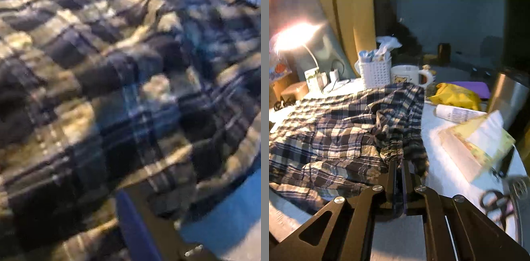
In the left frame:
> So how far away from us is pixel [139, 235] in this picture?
That's 0.094 meters.
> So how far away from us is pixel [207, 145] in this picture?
That's 0.163 meters.
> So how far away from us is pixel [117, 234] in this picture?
That's 0.125 meters.
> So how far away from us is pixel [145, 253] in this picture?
That's 0.088 meters.
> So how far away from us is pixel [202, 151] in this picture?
That's 0.160 meters.
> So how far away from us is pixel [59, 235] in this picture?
That's 0.117 meters.
